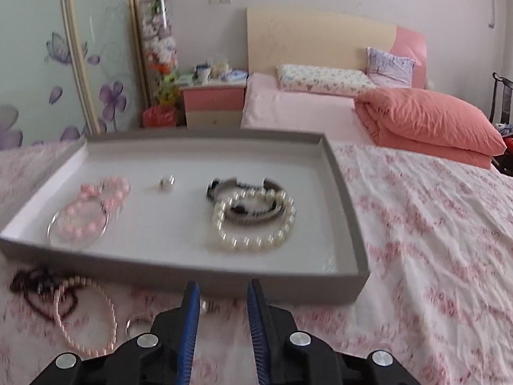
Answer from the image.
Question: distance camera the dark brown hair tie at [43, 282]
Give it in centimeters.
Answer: 18.6 centimeters

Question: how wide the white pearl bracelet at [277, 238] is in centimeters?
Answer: 6.8 centimeters

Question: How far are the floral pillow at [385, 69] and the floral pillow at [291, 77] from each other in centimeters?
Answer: 80.1 centimeters

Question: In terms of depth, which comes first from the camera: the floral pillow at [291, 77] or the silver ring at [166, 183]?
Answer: The silver ring

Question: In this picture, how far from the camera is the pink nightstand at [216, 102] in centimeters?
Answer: 179.6 centimeters

